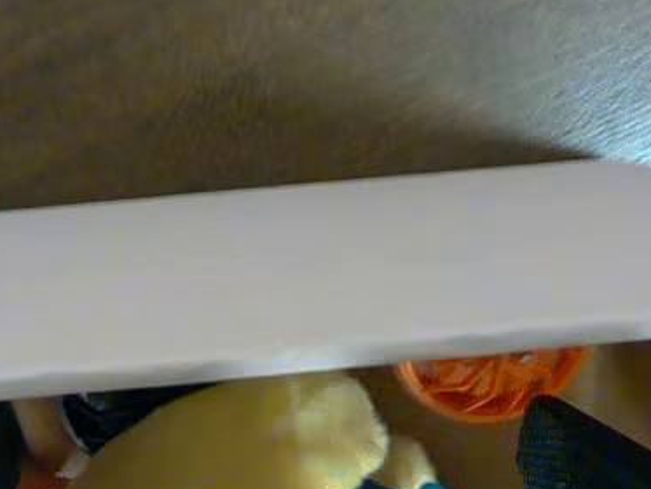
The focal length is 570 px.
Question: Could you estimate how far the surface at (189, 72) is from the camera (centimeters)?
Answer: Roughly 14.2 centimeters.

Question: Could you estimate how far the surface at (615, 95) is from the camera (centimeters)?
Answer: Roughly 15.9 centimeters.

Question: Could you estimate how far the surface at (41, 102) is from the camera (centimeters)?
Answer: Roughly 13.8 centimeters.

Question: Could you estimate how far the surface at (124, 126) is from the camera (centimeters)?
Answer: Roughly 14.2 centimeters.

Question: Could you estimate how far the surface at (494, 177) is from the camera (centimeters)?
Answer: Roughly 15.2 centimeters.

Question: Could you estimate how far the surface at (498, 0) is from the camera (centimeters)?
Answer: Roughly 14.8 centimeters.

